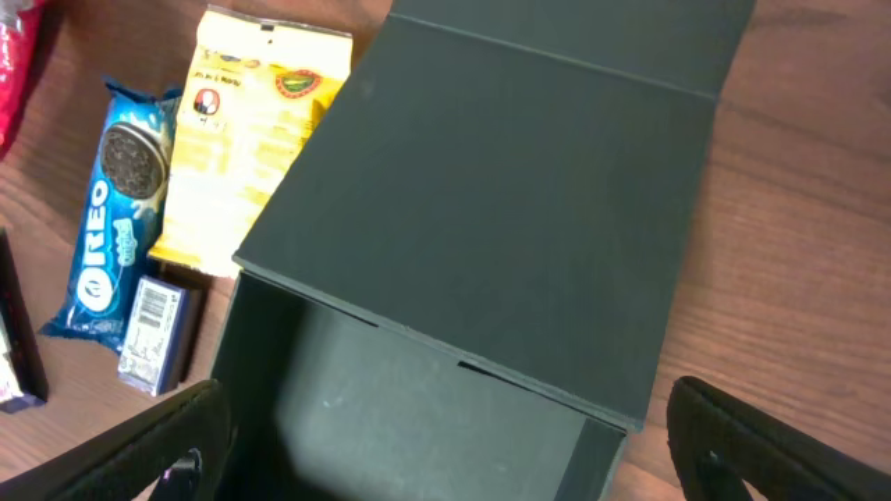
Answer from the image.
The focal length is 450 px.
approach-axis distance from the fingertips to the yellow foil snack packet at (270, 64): 22.9cm.
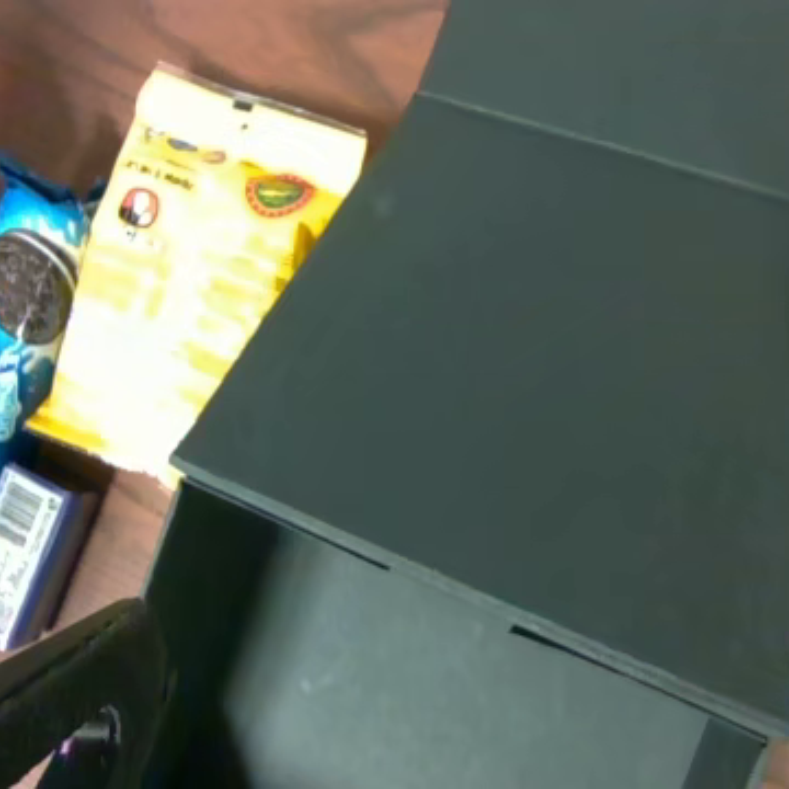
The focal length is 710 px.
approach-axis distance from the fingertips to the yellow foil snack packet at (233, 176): 22.8cm.
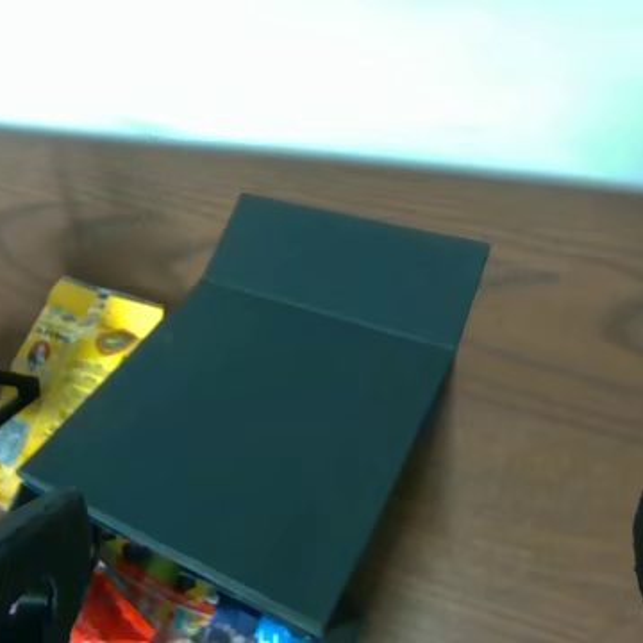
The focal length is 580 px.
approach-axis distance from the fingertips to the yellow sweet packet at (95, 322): 31.7cm.
